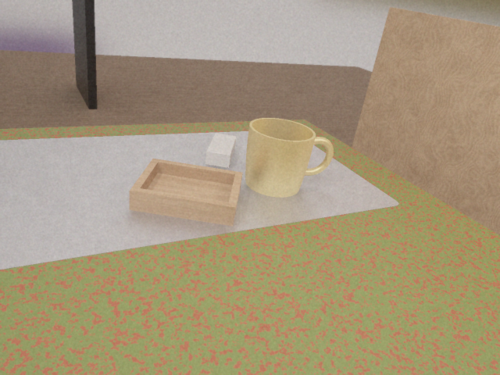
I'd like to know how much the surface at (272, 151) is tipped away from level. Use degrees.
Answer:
88 degrees.
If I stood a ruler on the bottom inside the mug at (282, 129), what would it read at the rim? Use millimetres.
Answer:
74 millimeters.
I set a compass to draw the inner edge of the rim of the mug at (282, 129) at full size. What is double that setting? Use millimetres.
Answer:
78 millimeters.
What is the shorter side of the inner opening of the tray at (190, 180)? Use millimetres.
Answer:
73 millimeters.
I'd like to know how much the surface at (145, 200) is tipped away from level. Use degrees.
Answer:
90 degrees.
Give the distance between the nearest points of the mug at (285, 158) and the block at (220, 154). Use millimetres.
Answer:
30 millimeters.
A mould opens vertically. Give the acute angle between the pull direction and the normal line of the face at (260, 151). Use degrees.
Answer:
88 degrees.
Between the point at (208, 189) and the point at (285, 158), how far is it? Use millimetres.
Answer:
100 millimeters.
